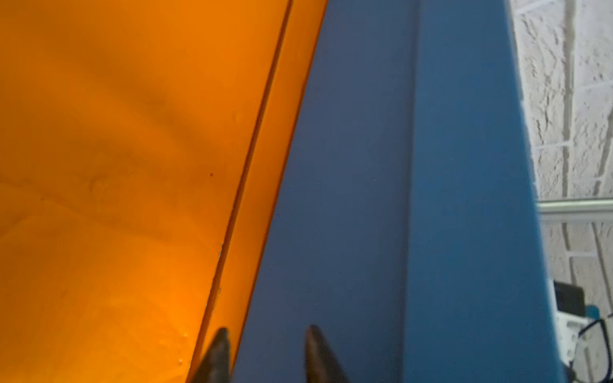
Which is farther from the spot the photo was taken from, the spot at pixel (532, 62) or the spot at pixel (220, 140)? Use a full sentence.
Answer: Out of the spot at pixel (532, 62) and the spot at pixel (220, 140), the one further from the camera is the spot at pixel (532, 62).
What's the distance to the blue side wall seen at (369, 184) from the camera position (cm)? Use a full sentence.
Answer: The range from the camera to the blue side wall seen at (369, 184) is 14.7 cm.
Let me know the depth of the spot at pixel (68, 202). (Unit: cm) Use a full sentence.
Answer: The camera is separated from the spot at pixel (68, 202) by 9.5 cm.
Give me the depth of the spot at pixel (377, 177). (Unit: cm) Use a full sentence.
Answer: Measured from the camera, the spot at pixel (377, 177) is 14.6 cm away.
